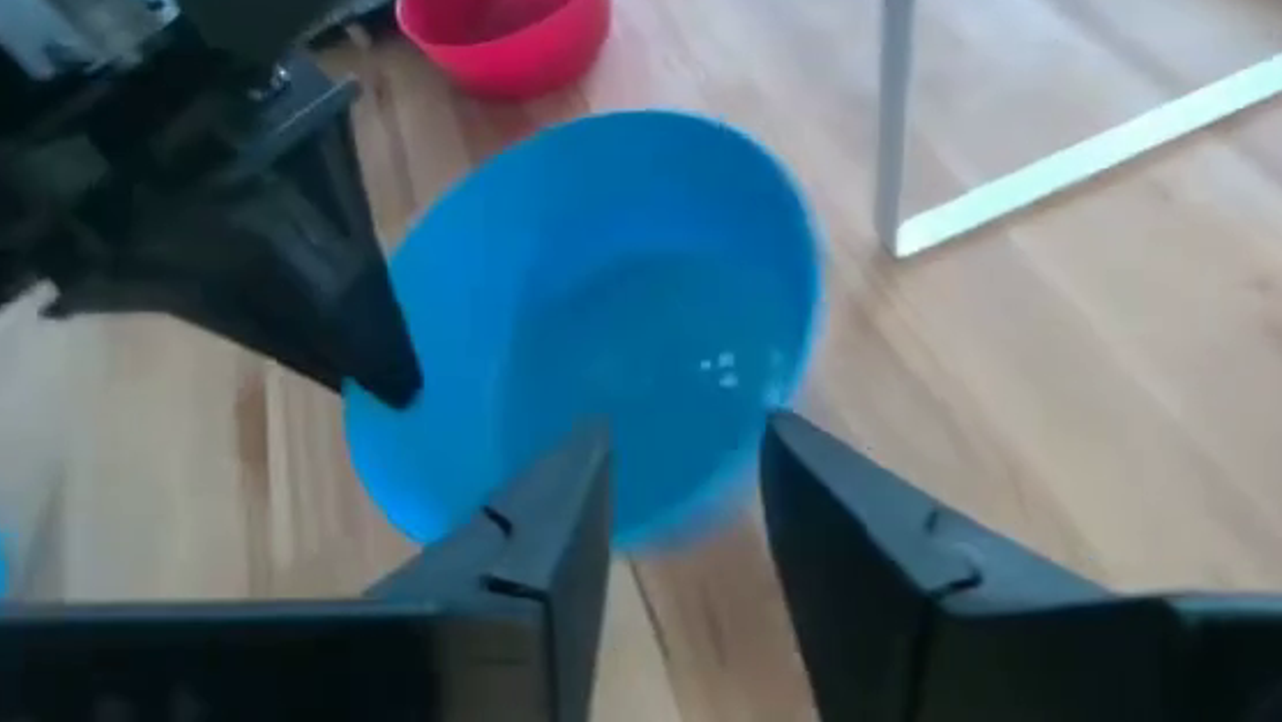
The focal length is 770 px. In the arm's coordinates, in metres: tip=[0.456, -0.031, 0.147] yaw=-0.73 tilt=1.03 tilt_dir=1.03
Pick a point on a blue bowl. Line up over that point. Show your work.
Blue bowl: pixel (605, 268)
Where the gripper would land: (815, 677)
Gap right in the image ≈ -0.030 m
Gap up in the image ≈ 0.077 m
Image right, in the arm's axes = (cos(yaw), sin(yaw)) = (cos(-0.73), sin(-0.73)) = (0.745, -0.667)
Image up, in the arm's axes = (-sin(yaw), cos(yaw)) = (0.667, 0.745)
Move = gap right × image right + gap up × image up = -0.030 × (0.745, -0.667) + 0.077 × (0.667, 0.745) = (0.029, 0.077) m
Goal = tip + move = (0.456, -0.031) + (0.029, 0.077) = (0.485, 0.046) m
Distance to move = √(0.029² + 0.077²) = 0.082 m
Lined up before moving (within 0.02 m)? 0.082 ≥ 0.02, so no
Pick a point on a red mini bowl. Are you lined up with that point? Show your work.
Red mini bowl: pixel (503, 8)
Where the gripper would land: (815, 677)
Gap right in the image ≈ -0.122 m
Gap up in the image ≈ 0.359 m
Image right, in the arm's axes = (cos(yaw), sin(yaw)) = (cos(-0.73), sin(-0.73)) = (0.745, -0.667)
Image up, in the arm's axes = (-sin(yaw), cos(yaw)) = (0.667, 0.745)
Move = gap right × image right + gap up × image up = -0.122 × (0.745, -0.667) + 0.359 × (0.667, 0.745) = (0.149, 0.349) m
Goal = tip + move = (0.456, -0.031) + (0.149, 0.349) = (0.605, 0.318) m
Distance to move = √(0.149² + 0.349²) = 0.379 m
Lined up (within 0.02 m)? 0.379 ≥ 0.02, so no
